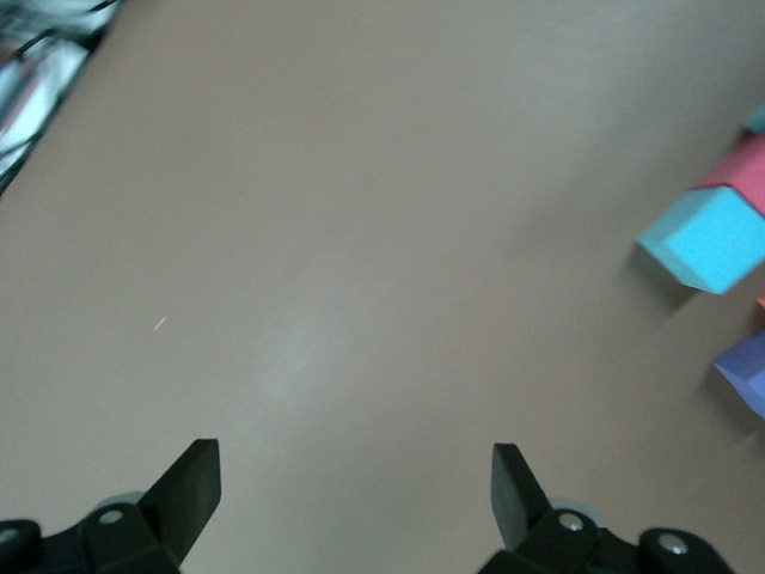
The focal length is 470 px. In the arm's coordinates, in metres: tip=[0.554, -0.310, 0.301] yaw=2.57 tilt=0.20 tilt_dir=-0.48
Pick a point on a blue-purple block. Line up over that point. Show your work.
Blue-purple block: at (742, 364)
Where the gripper would land: (437, 321)
Gap right in the picture: about 0.258 m
Gap up in the picture: about -0.028 m
Picture right, in the arm's axes = (cos(yaw), sin(yaw)) = (cos(2.57), sin(2.57)) = (-0.841, 0.541)
Picture up, in the arm's axes = (-sin(yaw), cos(yaw)) = (-0.541, -0.841)
Move = gap right * picture right + gap up * picture up = 0.258 * (-0.841, 0.541) + (-0.028) * (-0.541, -0.841) = (-0.202, 0.163) m
Target = tip + move = (0.554, -0.310) + (-0.202, 0.163) = (0.352, -0.147) m
Length of the move = sqrt((-0.202)^2 + 0.163^2) = 0.260 m
Lined up already (within 0.02 m)? 0.260 >= 0.02, so no
